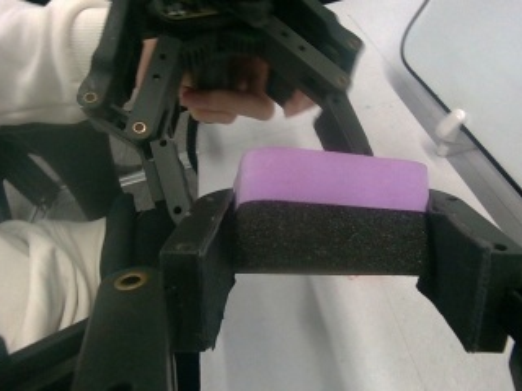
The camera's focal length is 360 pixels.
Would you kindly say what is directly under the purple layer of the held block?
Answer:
A black, felt-like layer
distance camera the black felt underside located at [328, 238]
Tell me briefly.
Answer:
3 inches or so.
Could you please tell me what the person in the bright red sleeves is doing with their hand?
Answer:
The visible sleeve is actually white or cream rather than bright red, and the hand is close to the black jointed mechanism.
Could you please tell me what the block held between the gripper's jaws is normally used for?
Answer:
Wiping a whiteboard clean
How long is the black felt underside located at [328, 238], measured along its longest visible side? Tell me briefly.
Answer:
It's 2 inches long.
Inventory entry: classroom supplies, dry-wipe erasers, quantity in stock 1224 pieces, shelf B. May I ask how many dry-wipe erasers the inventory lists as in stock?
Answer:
1224 pieces
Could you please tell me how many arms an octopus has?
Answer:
An octopus has eight arms.
